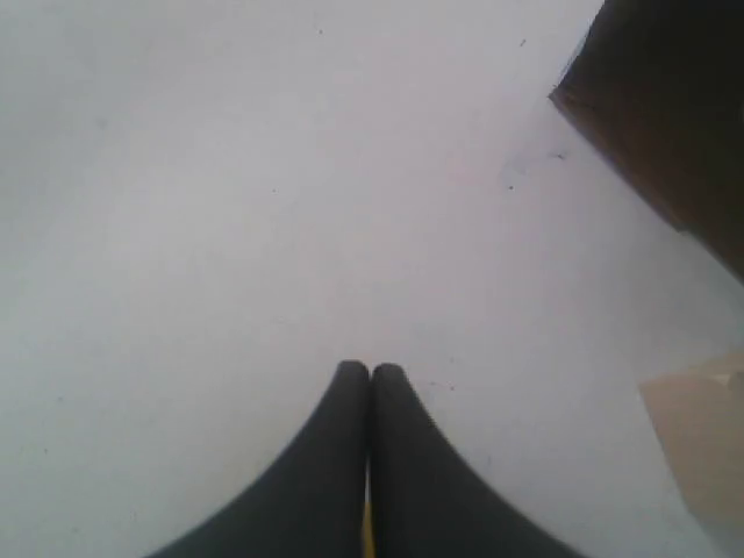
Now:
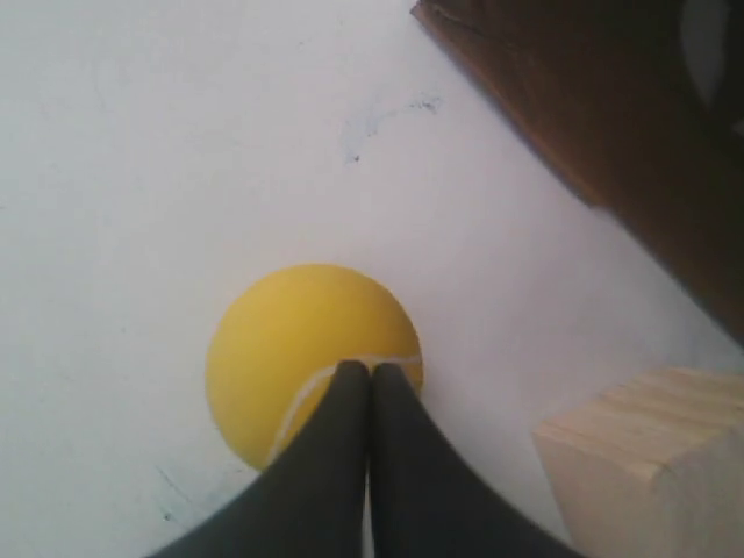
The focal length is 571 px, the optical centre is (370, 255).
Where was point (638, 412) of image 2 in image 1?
[719, 365]
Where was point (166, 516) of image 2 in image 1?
hidden
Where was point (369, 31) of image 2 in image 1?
[520, 109]
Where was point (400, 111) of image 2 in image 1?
[541, 159]
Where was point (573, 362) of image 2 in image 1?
[669, 341]
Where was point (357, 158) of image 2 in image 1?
[511, 188]
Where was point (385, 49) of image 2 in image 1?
[531, 120]
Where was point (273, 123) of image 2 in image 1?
[457, 163]
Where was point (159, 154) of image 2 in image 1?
[387, 177]
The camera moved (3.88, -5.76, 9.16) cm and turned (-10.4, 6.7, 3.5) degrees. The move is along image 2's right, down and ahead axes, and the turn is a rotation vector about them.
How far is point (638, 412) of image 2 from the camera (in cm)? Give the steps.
In image 1: (719, 365)
Lens distortion: small
With the camera's turn undone = (719, 365) rotated by (10.4, -6.7, -3.5) degrees = (631, 239)
Disparity in y = 239 - 412 = -173 px
Pixels from centre = 239 - 255 = -16 px
Depth = (focal length * move down - pixels from centre * move ahead) / disparity = (571 * (-5.76) - (-16) * 9.16) / (-173) = (-3288.96 - (-146.56)) / (-173) = -3142.4 / (-173) = 18.2 cm
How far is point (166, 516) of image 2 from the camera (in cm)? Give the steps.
In image 1: hidden, so can't triangulate
Estimated depth: about 17.4 cm
